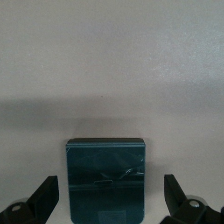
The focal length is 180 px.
Operator: Work out how far pixel x=194, y=28 is from the camera's viewpoint. (Unit: mm) Return JSON.
Robot: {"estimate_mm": 154}
Operator: What's the distance from my viewpoint to pixel x=1, y=111 (mm)? Return JSON.
Robot: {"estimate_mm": 173}
Operator: Estimate the camera's range to the black phone at x=106, y=159. (Unit: mm) Return JSON.
Robot: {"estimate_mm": 160}
Operator: Checking: how far is pixel x=71, y=91 from my camera right now (mm)? Return JSON.
Robot: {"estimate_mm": 168}
Operator: How far does pixel x=69, y=132 lie from the point of view of this shot (mm)? Return JSON.
Robot: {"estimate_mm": 174}
Operator: I want to know how far pixel x=144, y=188 is from the camera. (Unit: mm) Return JSON.
Robot: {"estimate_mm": 162}
